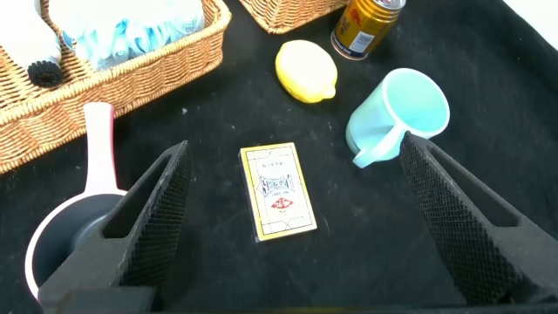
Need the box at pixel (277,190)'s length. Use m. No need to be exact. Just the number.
0.10

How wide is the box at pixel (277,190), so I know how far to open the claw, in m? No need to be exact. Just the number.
0.06

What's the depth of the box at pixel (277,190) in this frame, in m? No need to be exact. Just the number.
0.29

